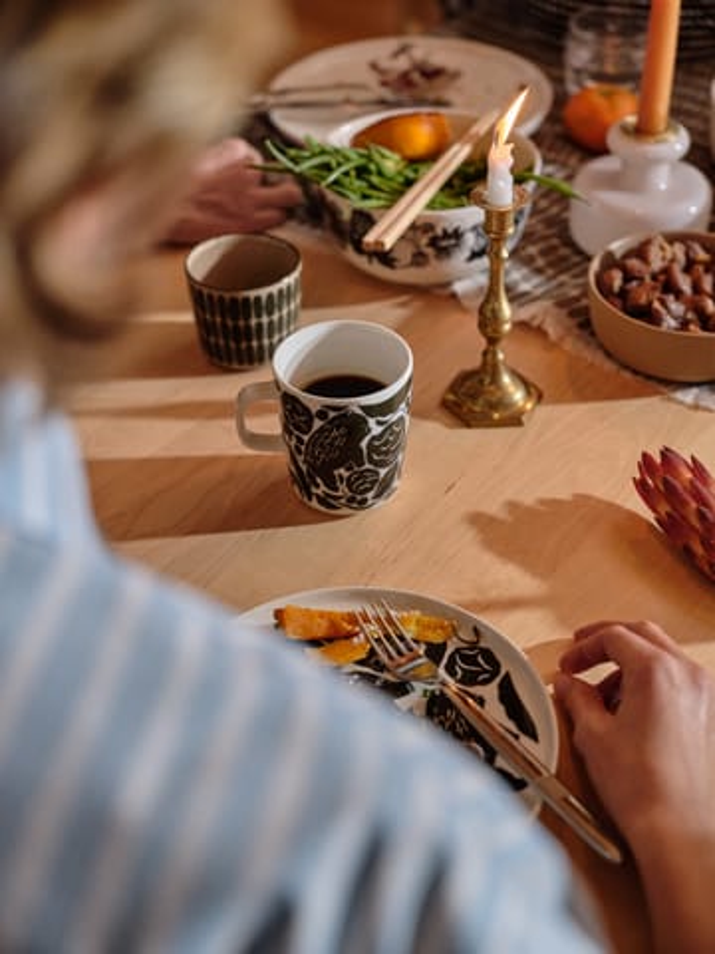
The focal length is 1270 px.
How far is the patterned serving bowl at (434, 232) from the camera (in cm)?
117.9
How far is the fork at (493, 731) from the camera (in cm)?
77.0
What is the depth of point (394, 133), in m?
1.262
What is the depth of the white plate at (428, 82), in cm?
152.8
